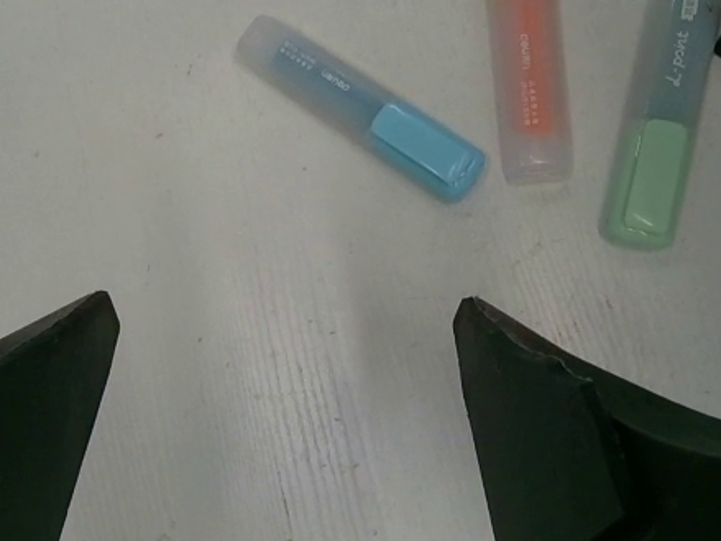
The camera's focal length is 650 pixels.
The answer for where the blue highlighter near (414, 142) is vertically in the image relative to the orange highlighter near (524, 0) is down.
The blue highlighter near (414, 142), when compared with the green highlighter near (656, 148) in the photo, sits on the left.
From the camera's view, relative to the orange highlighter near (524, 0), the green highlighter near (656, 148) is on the right.
